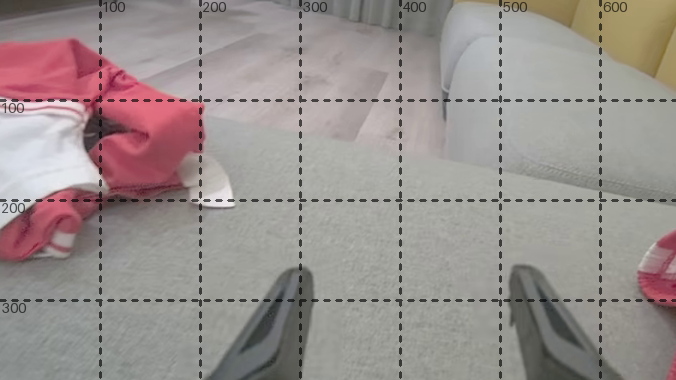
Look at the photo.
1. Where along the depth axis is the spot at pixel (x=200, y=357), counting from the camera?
I'd say 21 cm.
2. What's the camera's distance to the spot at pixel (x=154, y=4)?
The camera is 299 cm from the spot at pixel (x=154, y=4).
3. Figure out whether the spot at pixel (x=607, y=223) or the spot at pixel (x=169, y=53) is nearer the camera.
The spot at pixel (x=607, y=223) is the nearer one.
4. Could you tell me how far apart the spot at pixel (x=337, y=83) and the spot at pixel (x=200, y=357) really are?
I'd say 194 cm.
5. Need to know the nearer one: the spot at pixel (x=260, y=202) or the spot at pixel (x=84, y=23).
The spot at pixel (x=260, y=202) is nearer the lens.
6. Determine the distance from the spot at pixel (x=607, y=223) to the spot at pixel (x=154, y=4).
It comes to 307 cm.
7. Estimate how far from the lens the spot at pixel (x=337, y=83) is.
That's 209 cm.
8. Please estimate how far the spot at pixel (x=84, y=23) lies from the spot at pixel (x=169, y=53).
Around 53 cm.
